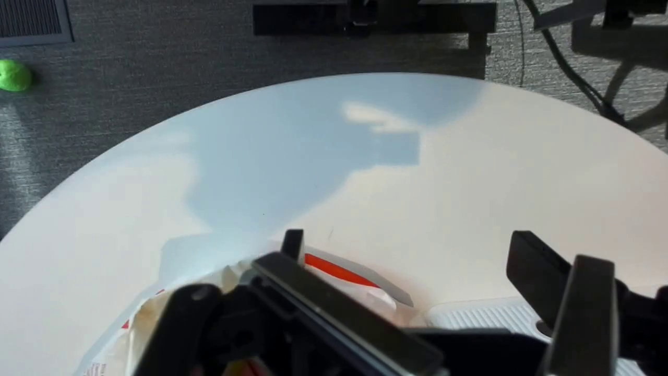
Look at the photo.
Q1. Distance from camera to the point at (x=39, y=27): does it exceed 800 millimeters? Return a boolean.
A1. true

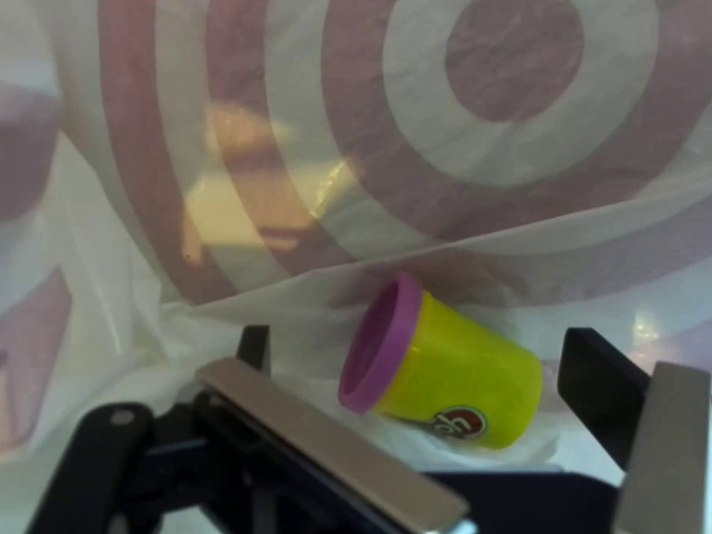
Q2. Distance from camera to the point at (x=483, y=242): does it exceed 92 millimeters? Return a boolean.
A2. true

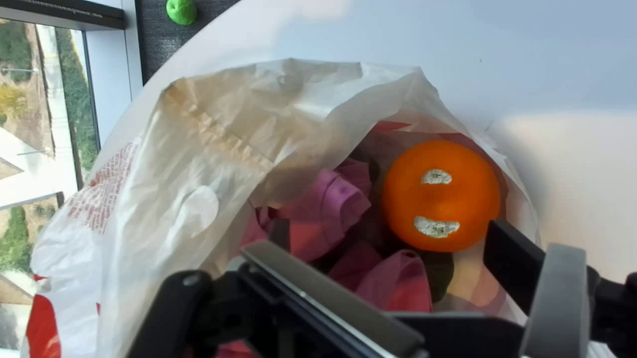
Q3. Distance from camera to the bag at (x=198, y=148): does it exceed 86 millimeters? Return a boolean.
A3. true

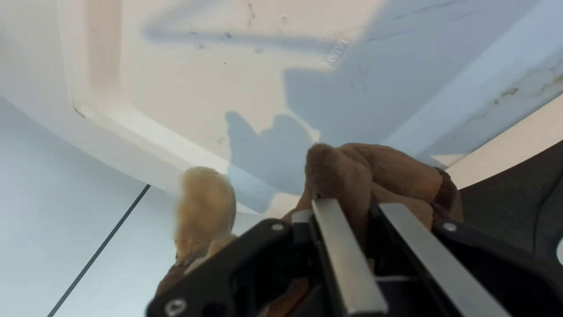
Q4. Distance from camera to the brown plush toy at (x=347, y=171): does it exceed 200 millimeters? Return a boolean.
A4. false

